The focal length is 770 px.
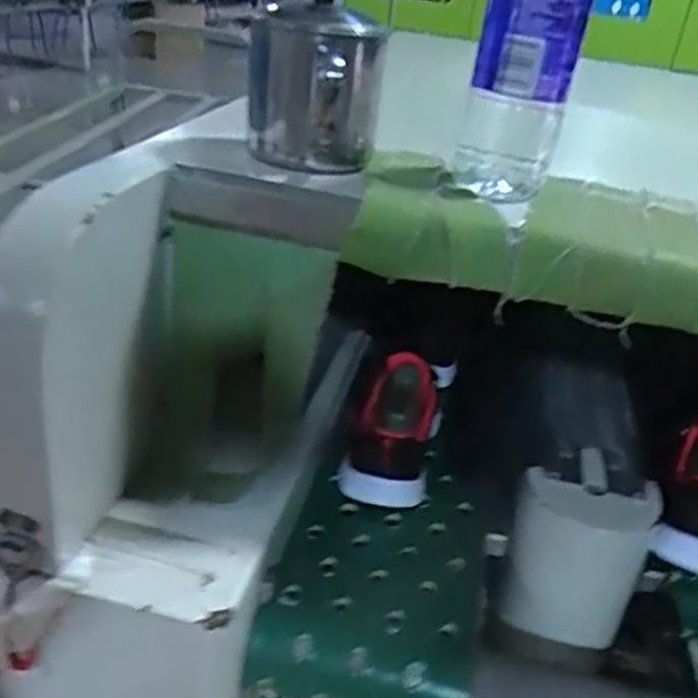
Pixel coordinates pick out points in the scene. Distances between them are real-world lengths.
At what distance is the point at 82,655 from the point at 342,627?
0.521 feet

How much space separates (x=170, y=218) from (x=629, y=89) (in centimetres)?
98.8

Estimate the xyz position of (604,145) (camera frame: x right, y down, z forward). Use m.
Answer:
(0.417, -0.332, 1.257)

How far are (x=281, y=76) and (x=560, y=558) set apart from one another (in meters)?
0.388

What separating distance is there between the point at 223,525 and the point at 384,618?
0.407 feet

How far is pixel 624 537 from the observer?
0.552m

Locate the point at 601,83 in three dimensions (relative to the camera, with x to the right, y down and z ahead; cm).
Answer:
(39.9, -41.9, 121.4)

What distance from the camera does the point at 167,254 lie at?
494 millimetres

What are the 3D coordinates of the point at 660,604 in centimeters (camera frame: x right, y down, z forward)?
(23.9, 19.5, 58.7)

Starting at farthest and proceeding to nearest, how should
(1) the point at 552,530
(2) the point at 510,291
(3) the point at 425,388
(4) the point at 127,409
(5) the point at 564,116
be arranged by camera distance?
(5) the point at 564,116 > (3) the point at 425,388 > (1) the point at 552,530 > (4) the point at 127,409 > (2) the point at 510,291

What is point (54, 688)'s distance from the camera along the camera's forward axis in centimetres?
46.1

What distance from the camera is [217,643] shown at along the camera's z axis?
16.90 inches

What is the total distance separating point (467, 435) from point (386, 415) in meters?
0.163

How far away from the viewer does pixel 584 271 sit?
1.420ft

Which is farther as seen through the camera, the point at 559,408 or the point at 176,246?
the point at 559,408

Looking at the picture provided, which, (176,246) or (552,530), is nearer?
(176,246)

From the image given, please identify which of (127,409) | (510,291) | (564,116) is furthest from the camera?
(564,116)

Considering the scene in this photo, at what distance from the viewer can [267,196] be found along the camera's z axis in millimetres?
475

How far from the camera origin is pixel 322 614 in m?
0.501

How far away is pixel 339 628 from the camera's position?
494mm

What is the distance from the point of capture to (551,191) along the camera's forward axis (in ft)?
1.642

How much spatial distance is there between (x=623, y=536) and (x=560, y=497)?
5.2 cm
